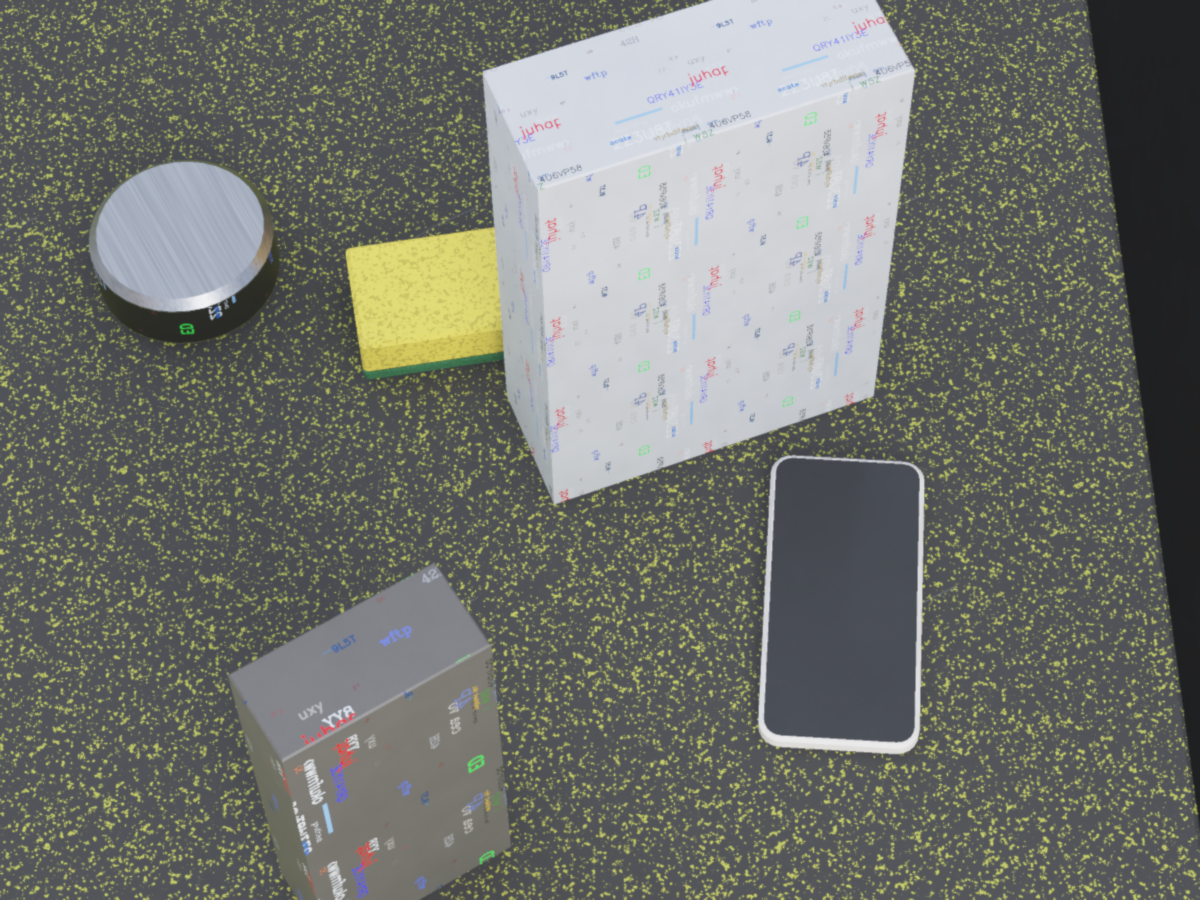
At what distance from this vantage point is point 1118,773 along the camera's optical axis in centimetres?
123.9

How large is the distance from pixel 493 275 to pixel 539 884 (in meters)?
0.288

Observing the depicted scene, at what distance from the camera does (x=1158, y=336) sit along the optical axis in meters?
2.237

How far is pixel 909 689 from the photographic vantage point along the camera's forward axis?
4.106 feet

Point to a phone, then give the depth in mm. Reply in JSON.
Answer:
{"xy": [843, 605], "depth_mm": 1273}

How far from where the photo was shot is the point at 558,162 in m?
1.111

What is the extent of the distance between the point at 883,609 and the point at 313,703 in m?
0.314

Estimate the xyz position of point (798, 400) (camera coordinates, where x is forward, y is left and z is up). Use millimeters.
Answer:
(1313, -89, 22)

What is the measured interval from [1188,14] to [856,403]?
2.850ft

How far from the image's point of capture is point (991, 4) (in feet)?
4.768

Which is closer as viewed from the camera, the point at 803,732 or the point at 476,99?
the point at 803,732

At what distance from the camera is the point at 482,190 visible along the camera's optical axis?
1.399m

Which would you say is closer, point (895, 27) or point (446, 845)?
point (446, 845)

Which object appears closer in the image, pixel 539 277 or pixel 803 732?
pixel 539 277

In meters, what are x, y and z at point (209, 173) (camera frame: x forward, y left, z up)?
(1.363, 0.182, 0.129)

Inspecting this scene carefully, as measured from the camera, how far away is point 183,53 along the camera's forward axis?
144.4cm

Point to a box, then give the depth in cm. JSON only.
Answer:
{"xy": [694, 229], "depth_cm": 116.7}

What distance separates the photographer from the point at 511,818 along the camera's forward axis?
1232mm

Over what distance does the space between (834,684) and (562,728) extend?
0.118 meters
